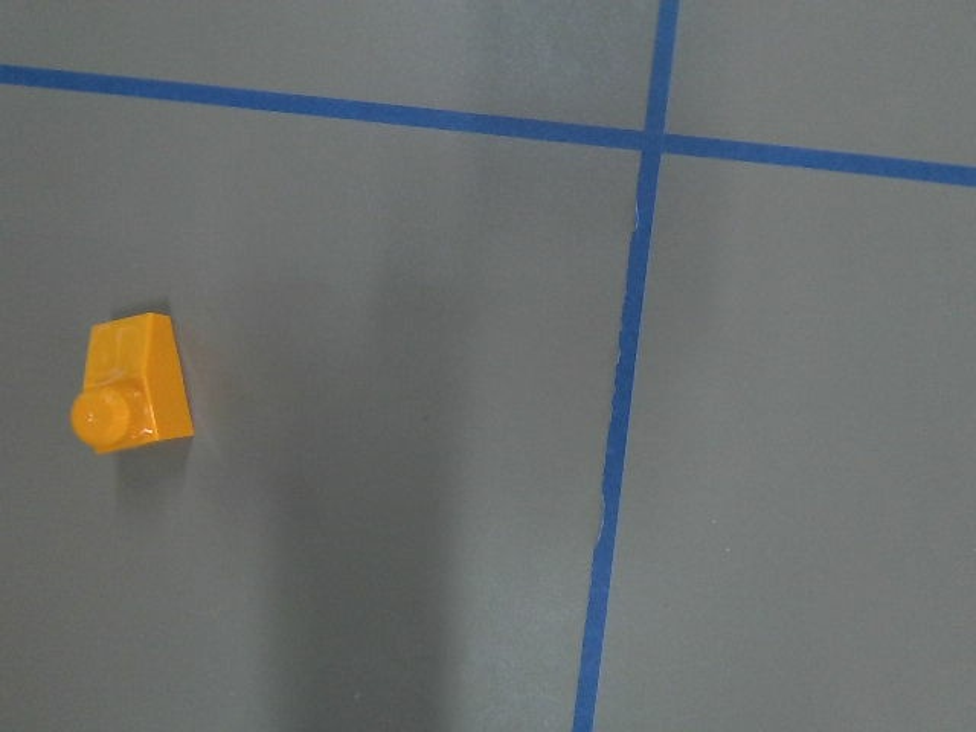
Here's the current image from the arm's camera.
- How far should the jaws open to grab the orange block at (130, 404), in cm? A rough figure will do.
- ~5 cm
